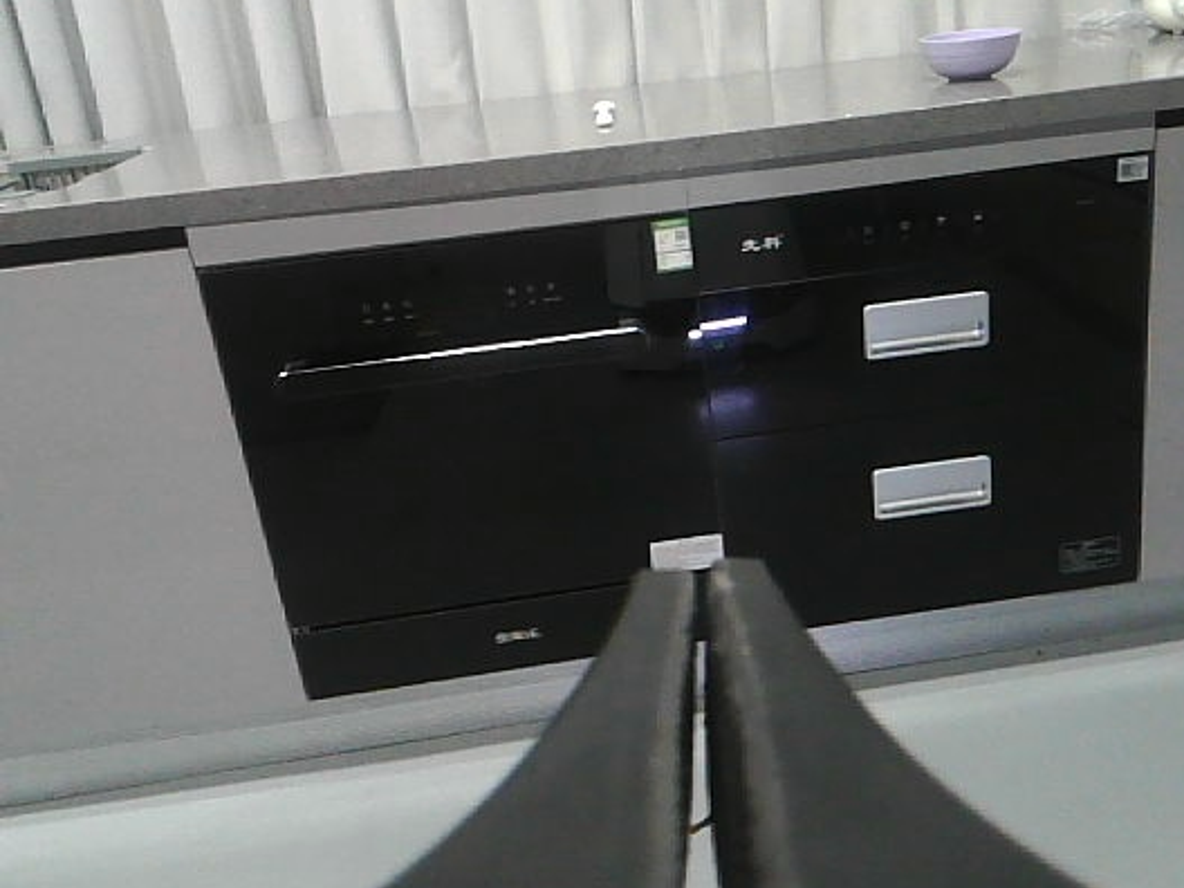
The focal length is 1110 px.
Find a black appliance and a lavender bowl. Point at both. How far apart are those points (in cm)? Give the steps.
Black appliance: at (875, 389), depth ≈ 146.6 cm
Lavender bowl: at (969, 52), depth ≈ 145.8 cm
Gap across the image ≈ 45.6 cm
Depth gap = 146.6 - 145.8 = 0.8 cm
Total distance = √(gap across the image² + depth gap²) = √(45.6² + 0.8²) = 45.6 cm
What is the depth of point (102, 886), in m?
1.387
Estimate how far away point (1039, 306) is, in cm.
145.1
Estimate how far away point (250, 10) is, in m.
1.832
